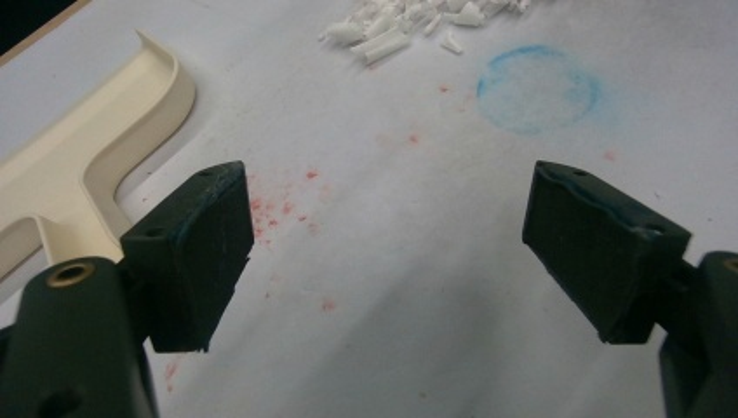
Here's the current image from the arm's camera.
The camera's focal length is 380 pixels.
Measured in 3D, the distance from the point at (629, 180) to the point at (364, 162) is 95 millimeters.
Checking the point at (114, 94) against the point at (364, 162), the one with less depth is the point at (364, 162).
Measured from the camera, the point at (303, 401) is 116 millimeters away.
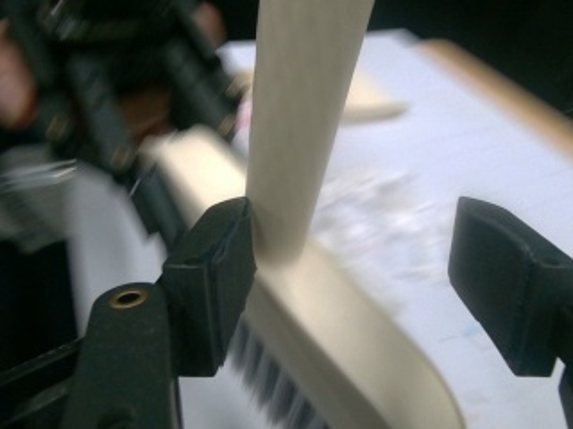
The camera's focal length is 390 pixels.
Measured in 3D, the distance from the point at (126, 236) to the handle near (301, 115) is 251 millimeters.
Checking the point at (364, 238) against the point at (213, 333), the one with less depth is the point at (213, 333).
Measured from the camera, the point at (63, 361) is 65 millimeters away.
